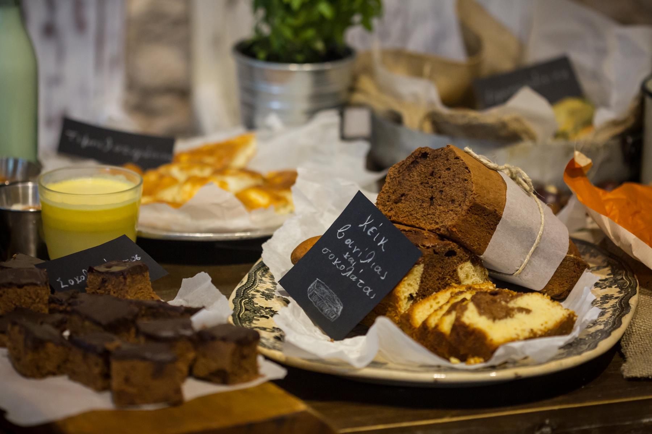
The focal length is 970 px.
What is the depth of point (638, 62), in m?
1.232
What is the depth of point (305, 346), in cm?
71.6
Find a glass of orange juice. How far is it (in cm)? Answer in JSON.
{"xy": [88, 206], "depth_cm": 83.5}
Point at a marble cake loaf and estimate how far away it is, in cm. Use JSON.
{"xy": [460, 205], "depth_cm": 78.3}
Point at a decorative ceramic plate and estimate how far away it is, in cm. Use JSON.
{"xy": [380, 370], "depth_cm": 70.3}
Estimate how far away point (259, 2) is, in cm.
119.1
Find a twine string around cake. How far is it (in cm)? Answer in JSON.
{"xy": [525, 187], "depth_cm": 82.8}
